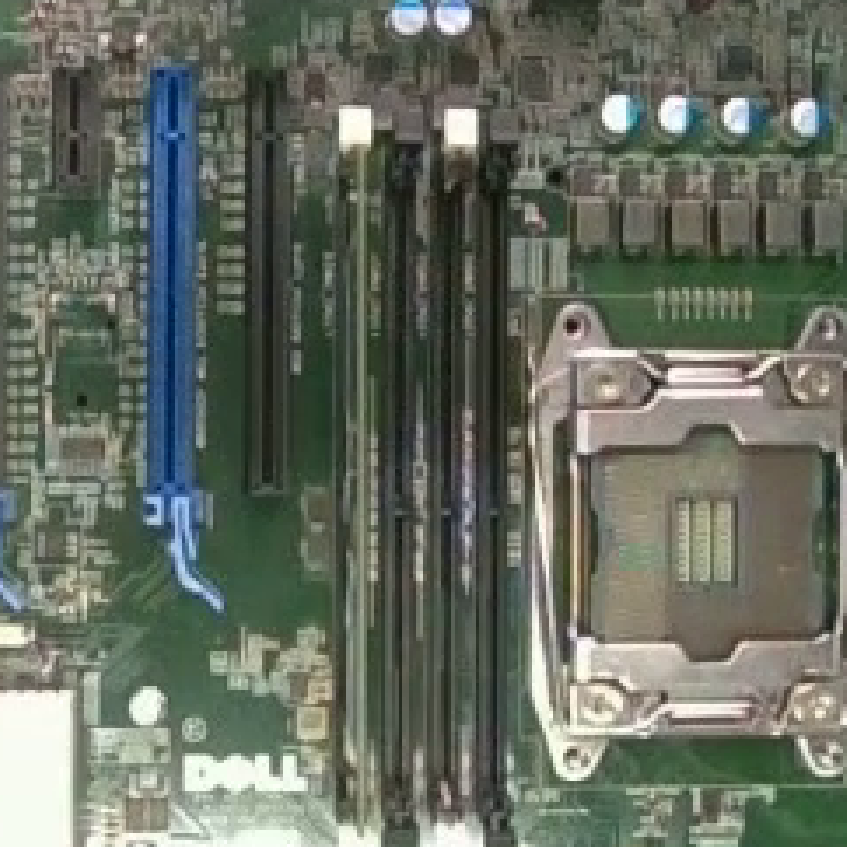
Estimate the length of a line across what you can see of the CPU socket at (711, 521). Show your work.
Real size ≈ 8.2 cm
Edge pixels: (709, 353), (714, 734)
Size in the image = √((714 − 709)² + (734 − 353)²) = 381 px
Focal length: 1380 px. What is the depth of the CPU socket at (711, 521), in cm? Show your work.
Depth = focal length × real size / size in the image = 1380 × 8.2 / 381 = 29.7 cm
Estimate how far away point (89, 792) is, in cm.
29.6
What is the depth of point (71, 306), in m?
0.30
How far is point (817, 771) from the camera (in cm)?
30.2
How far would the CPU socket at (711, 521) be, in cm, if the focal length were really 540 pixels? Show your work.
Depth = focal length × real size / size in the image = 540 × 8.2 / 381 = 11.6 cm
